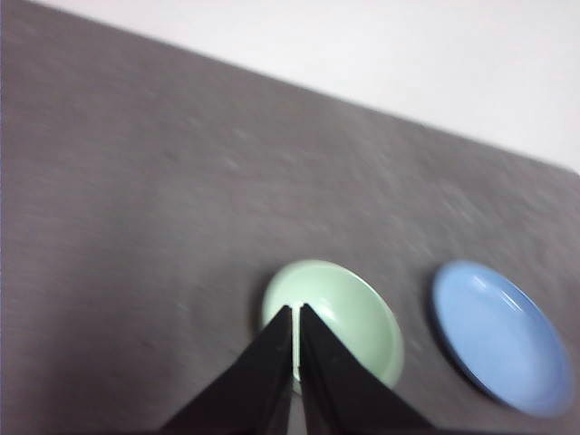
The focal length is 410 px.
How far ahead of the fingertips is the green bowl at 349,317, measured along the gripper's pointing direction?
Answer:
0.260 m
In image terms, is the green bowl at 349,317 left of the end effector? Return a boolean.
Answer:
false
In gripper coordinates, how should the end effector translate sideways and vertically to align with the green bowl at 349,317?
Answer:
0.054 m right, then 0.176 m down
